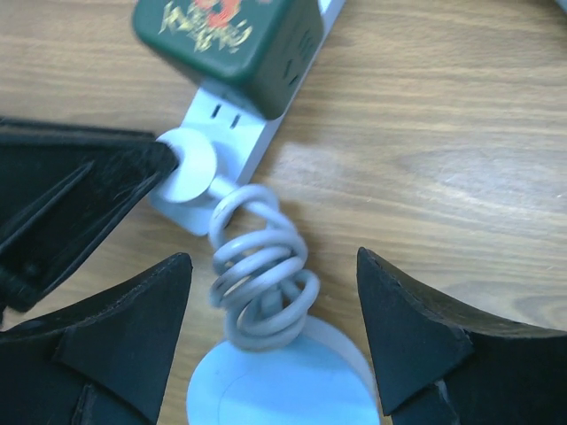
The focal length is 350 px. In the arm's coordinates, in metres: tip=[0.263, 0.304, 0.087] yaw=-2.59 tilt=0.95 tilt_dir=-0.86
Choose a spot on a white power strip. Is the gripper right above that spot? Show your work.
White power strip: at (241, 136)
Where the gripper would land: (279, 258)
Error right in the picture ≈ -0.027 m
Error up in the picture ≈ 0.066 m
Picture right, in the arm's axes = (cos(yaw), sin(yaw)) = (cos(-2.59), sin(-2.59)) = (-0.852, -0.524)
Picture up, in the arm's axes = (-sin(yaw), cos(yaw)) = (0.524, -0.852)
Move = error right · picture right + error up · picture up = -0.027 · (-0.852, -0.524) + 0.066 · (0.524, -0.852) = (0.058, -0.042) m
Goal = tip + move = (0.263, 0.304) + (0.058, -0.042) = (0.321, 0.262) m
Length of the move = √(0.058² + (-0.042)²) = 0.072 m
Lined up (within 0.02 m)? 0.072 ≥ 0.02, so no
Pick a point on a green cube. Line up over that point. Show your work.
Green cube: at (249, 50)
Where the gripper would land: (279, 258)
Error right in the picture ≈ -0.002 m
Error up in the picture ≈ 0.080 m
Picture right, in the arm's axes = (cos(yaw), sin(yaw)) = (cos(-2.59), sin(-2.59)) = (-0.852, -0.524)
Picture up, in the arm's axes = (-sin(yaw), cos(yaw)) = (0.524, -0.852)
Move = error right · picture right + error up · picture up = -0.002 · (-0.852, -0.524) + 0.080 · (0.524, -0.852) = (0.044, -0.067) m
Goal = tip + move = (0.263, 0.304) + (0.044, -0.067) = (0.307, 0.237) m
Length of the move = √(0.044² + (-0.067)²) = 0.080 m
Already lined up (within 0.02 m)? 0.080 ≥ 0.02, so no
